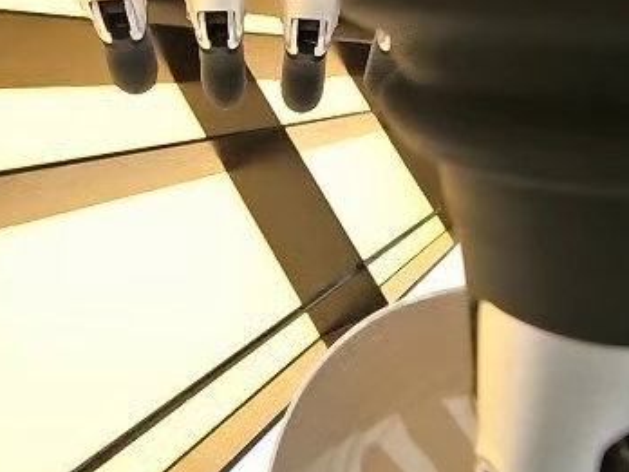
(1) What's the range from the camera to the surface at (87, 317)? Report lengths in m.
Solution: 0.663 metres
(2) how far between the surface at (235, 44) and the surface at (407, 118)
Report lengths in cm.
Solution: 12.9 centimetres
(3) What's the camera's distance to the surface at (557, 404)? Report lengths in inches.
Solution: 3.1 inches
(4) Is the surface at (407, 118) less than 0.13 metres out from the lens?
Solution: Yes
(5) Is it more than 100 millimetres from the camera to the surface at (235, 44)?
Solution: Yes
